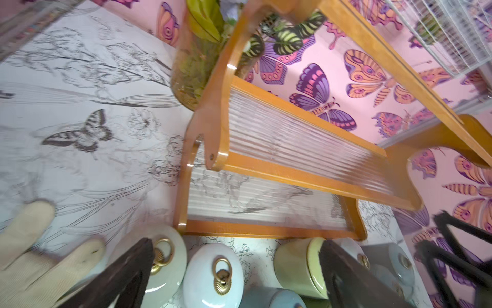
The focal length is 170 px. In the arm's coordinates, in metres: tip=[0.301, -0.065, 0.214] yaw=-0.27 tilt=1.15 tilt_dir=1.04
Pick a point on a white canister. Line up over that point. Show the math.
White canister: pixel (213, 275)
Where the gripper would land: (180, 263)
Offset right in the picture ≈ 0.035 m
Offset up in the picture ≈ -0.009 m
Picture right, in the arm's axes = (cos(yaw), sin(yaw)) = (cos(-0.27), sin(-0.27)) = (0.964, -0.267)
Picture up, in the arm's axes = (-sin(yaw), cos(yaw)) = (0.267, 0.964)
Move = offset right × picture right + offset up × picture up = 0.035 × (0.964, -0.267) + (-0.009) × (0.267, 0.964) = (0.031, -0.018) m
New position = tip + move = (0.301, -0.065) + (0.031, -0.018) = (0.332, -0.083) m
Length of the move = √(0.031² + (-0.018)²) = 0.036 m
Lined up before moving (within 0.02 m)? 0.036 ≥ 0.02, so no
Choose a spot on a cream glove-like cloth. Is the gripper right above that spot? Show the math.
Cream glove-like cloth: pixel (38, 258)
Where the gripper would land: (180, 263)
Offset right in the picture ≈ -0.133 m
Offset up in the picture ≈ 0.005 m
Picture right, in the arm's axes = (cos(yaw), sin(yaw)) = (cos(-0.27), sin(-0.27)) = (0.964, -0.267)
Picture up, in the arm's axes = (-sin(yaw), cos(yaw)) = (0.267, 0.964)
Move = offset right × picture right + offset up × picture up = -0.133 × (0.964, -0.267) + 0.005 × (0.267, 0.964) = (-0.127, 0.040) m
New position = tip + move = (0.301, -0.065) + (-0.127, 0.040) = (0.174, -0.025) m
Length of the move = √((-0.127)² + 0.040²) = 0.133 m
Lined up (within 0.02 m)? 0.133 ≥ 0.02, so no
